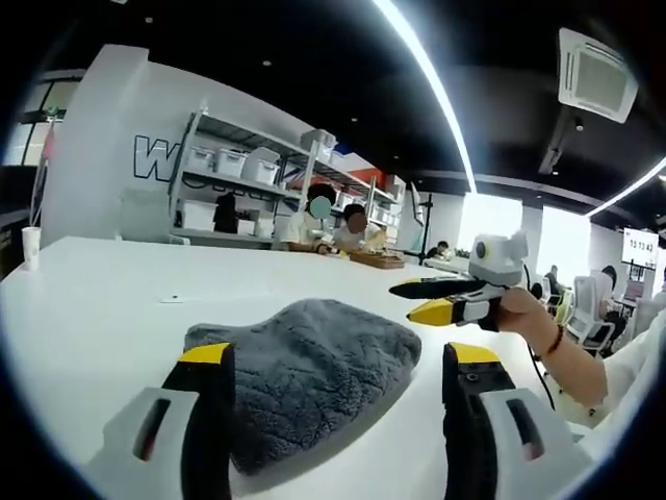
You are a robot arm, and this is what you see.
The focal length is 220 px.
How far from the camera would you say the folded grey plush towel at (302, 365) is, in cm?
16.2 cm
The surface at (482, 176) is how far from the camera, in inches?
159.5 in
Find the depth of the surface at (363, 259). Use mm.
1333 mm
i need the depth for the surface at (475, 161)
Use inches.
141.3 in
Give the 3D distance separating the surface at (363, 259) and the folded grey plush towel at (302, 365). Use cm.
118.7 cm
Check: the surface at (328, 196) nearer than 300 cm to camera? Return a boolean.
true
